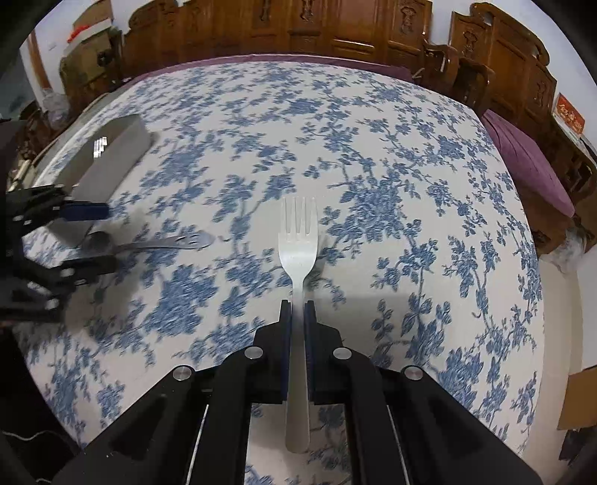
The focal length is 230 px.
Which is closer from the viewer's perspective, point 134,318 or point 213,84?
point 134,318

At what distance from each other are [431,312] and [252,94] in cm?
41.3

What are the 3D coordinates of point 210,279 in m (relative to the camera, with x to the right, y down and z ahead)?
(-0.068, 0.022, 0.171)

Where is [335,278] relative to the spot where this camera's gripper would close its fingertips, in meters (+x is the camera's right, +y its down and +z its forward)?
(0.027, -0.017, 0.041)

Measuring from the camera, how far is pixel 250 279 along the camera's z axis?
0.559 feet

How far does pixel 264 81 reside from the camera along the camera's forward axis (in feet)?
1.186

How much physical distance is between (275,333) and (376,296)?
0.322 ft

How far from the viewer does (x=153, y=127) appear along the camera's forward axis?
30.3 centimetres

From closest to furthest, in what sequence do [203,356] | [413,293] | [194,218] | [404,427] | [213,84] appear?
[404,427]
[203,356]
[413,293]
[194,218]
[213,84]

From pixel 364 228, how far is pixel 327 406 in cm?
14.4

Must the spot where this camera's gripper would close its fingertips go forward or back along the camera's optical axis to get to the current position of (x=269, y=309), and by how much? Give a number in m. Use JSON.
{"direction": "forward", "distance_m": 0.031}

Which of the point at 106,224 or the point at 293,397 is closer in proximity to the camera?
the point at 293,397

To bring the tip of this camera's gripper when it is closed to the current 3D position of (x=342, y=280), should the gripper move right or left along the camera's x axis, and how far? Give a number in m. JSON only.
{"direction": "right", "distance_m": 0.033}

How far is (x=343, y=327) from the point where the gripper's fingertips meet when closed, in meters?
0.043

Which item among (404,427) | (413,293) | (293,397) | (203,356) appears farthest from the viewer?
(413,293)

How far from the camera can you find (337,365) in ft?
0.242

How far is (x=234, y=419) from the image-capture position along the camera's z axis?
4.8 cm

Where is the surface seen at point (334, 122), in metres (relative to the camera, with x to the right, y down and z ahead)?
(0.050, -0.175, 0.274)

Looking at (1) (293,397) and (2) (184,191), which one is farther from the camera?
(2) (184,191)

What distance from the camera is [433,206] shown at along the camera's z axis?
204 mm

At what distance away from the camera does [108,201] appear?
0.722ft

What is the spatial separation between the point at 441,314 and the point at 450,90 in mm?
620

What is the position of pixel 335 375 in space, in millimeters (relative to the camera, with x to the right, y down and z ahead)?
(13, 43, 71)

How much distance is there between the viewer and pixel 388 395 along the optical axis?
0.064 m

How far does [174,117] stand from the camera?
1.017 ft

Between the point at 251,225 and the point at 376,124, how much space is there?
0.233 m

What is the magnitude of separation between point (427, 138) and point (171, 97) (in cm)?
51.5
